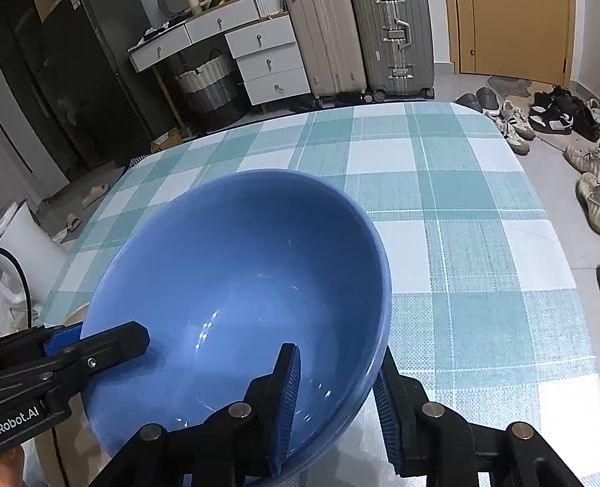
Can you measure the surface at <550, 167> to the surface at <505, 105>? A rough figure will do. Measured point to point, the surface at <550, 167> and the surface at <505, 105> are 52 centimetres apart.
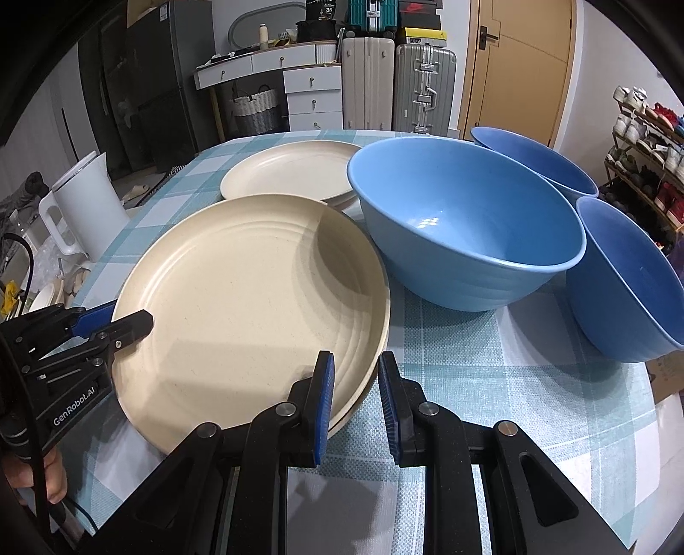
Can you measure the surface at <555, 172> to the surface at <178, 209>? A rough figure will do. Measured point to point, the surface at <555, 172> and the surface at <178, 209> are 58 centimetres apart.
